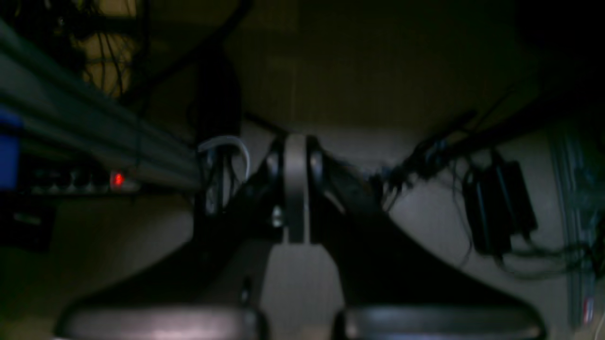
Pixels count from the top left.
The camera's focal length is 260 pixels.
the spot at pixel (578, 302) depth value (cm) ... 60.1
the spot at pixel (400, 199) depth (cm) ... 58.4
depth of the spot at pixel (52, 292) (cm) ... 53.8
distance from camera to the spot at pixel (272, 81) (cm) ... 58.3
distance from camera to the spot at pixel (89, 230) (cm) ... 55.2
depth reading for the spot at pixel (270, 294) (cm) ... 55.4
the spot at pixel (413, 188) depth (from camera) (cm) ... 58.8
